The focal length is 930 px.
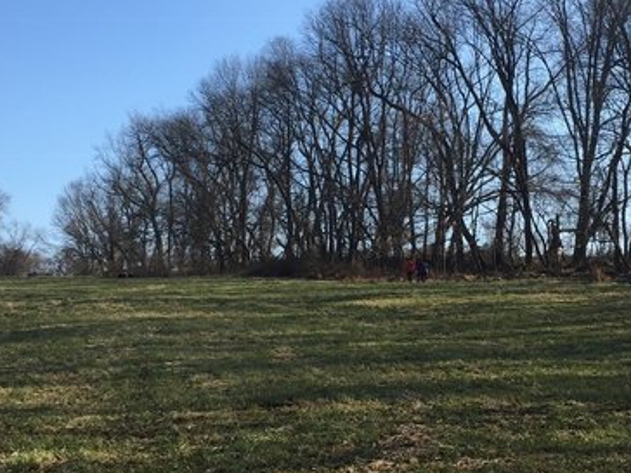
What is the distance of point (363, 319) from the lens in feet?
72.8

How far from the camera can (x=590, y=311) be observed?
928 inches

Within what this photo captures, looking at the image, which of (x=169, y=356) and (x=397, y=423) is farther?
(x=169, y=356)

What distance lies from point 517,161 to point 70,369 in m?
42.7

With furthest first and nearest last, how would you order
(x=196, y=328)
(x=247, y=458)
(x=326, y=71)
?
(x=326, y=71) → (x=196, y=328) → (x=247, y=458)

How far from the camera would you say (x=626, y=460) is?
847cm

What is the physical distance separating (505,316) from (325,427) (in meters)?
13.0

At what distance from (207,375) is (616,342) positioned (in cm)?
820

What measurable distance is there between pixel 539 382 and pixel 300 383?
3.46 metres

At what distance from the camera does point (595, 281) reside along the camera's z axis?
38.2 meters

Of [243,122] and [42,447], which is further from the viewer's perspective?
[243,122]

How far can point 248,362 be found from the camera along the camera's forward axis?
602 inches

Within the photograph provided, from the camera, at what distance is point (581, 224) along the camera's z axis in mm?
51670

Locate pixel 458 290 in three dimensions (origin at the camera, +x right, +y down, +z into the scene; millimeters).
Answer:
(4862, 1827, 31238)

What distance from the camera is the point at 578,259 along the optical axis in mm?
49836

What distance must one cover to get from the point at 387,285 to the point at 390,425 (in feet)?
83.3

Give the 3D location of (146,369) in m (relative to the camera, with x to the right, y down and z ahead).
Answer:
(-2.56, 2.06, 14.62)

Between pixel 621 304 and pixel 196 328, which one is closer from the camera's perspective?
pixel 196 328

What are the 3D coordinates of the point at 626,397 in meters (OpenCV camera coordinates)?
(4.10, 2.12, 11.79)

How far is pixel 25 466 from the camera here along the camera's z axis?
28.2 feet

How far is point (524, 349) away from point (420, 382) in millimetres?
4114

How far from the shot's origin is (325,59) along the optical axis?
208 ft

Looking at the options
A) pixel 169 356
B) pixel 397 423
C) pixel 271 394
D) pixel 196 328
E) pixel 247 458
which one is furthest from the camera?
pixel 196 328
